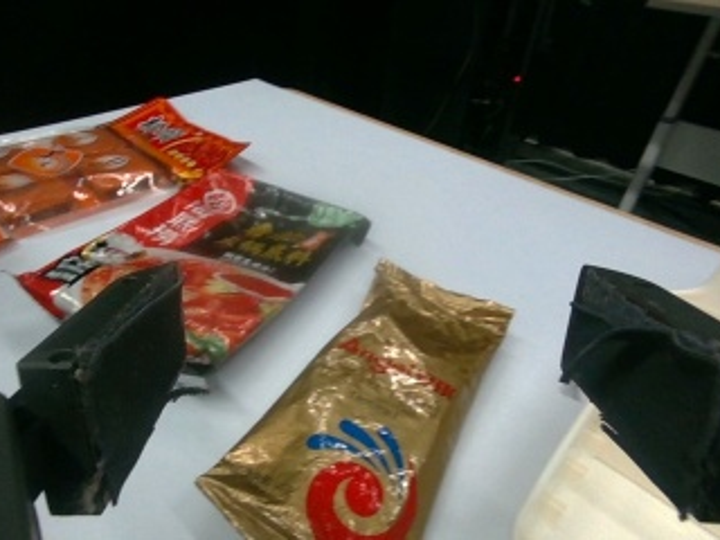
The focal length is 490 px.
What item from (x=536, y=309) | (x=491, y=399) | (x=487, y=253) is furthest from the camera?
(x=487, y=253)

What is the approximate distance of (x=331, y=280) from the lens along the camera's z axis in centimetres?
35.8

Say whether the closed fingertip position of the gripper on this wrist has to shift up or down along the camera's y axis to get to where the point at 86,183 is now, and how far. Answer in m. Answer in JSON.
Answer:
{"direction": "up", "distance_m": 0.081}

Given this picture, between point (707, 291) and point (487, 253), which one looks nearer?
point (707, 291)

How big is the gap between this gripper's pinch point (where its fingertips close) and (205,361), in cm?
15.9

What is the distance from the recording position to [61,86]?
43.31 inches

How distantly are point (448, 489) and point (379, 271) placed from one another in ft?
0.469

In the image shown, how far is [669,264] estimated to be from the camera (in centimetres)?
41.9

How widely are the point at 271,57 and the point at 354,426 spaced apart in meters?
1.617

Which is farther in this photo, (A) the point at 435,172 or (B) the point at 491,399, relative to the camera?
(A) the point at 435,172

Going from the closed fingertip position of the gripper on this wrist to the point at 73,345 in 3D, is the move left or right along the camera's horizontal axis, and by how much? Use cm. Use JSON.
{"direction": "left", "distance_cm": 3.9}

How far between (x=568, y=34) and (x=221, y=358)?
7.301ft

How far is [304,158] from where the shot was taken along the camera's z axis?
1.711 ft

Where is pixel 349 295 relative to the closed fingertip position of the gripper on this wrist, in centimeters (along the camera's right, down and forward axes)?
(-0.8, 1.2, 23.3)

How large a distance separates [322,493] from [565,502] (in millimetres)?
115

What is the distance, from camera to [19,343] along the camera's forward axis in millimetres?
278

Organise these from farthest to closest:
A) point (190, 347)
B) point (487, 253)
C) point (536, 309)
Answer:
point (487, 253) → point (536, 309) → point (190, 347)

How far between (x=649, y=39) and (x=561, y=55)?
31.3cm

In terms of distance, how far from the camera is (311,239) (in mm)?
359

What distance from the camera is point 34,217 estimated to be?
14.42 inches

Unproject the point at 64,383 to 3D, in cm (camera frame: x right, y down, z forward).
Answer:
(-3.7, 1.4, 5.8)

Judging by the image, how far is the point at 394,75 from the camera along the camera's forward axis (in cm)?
158.8

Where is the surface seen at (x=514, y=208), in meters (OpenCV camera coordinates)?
(0.145, -0.059, 0.474)

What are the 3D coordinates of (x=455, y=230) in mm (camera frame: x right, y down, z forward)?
(82, -34, 431)

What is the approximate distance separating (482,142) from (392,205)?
1566 millimetres

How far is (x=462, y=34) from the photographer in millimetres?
1495

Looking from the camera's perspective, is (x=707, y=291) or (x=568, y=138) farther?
(x=568, y=138)
